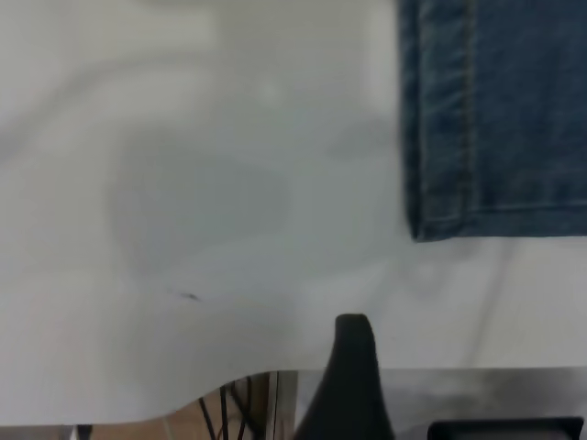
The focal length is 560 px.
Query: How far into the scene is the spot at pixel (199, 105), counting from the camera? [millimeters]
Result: 176 millimetres
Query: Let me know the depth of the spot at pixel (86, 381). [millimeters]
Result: 204 millimetres
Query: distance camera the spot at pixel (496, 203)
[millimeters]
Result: 187 millimetres
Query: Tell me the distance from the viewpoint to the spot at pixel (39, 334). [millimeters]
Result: 198 millimetres
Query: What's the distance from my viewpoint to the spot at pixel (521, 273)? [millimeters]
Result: 195 millimetres
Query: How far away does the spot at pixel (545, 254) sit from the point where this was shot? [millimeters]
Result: 193 millimetres
